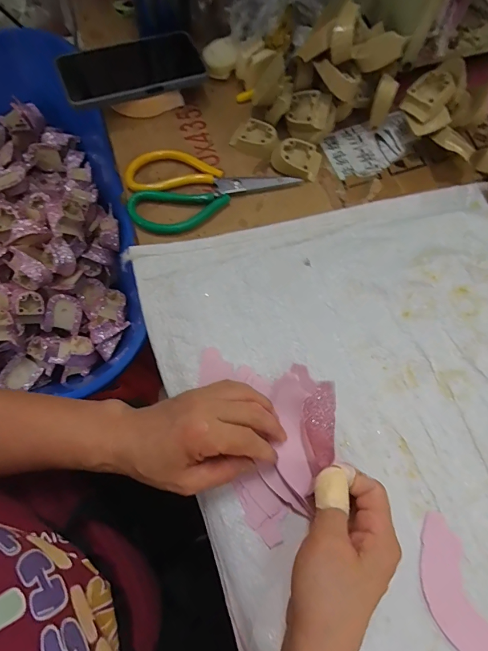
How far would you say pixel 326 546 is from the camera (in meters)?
0.237

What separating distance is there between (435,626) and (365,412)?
0.174 meters

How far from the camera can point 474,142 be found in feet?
1.505

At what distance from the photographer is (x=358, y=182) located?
440 mm

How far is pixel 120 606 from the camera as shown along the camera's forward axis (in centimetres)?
29.1

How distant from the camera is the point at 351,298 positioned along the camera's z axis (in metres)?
0.401

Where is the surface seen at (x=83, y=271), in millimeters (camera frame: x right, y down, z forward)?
(-212, -71, 499)

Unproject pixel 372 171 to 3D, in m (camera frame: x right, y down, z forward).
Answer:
(0.151, -0.181, 0.444)

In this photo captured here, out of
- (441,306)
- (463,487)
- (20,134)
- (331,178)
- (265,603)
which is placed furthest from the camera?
(20,134)

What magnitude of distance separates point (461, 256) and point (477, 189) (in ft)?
0.336

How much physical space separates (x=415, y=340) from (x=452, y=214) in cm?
15.6

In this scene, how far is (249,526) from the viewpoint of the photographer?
32.3cm

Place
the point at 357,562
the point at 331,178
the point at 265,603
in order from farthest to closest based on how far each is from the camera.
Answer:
the point at 331,178 → the point at 265,603 → the point at 357,562

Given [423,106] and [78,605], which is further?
[423,106]

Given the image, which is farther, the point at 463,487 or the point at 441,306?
the point at 441,306

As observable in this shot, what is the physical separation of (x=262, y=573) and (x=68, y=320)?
1.255 feet

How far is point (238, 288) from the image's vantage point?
1.306ft

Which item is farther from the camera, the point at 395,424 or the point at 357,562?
the point at 395,424

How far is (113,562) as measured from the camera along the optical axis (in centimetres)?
31.7

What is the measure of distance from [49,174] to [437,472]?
2.244ft

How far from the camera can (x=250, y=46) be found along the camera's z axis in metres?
0.444

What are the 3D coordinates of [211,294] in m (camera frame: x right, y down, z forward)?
(-0.033, -0.032, 0.392)

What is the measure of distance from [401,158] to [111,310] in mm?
412
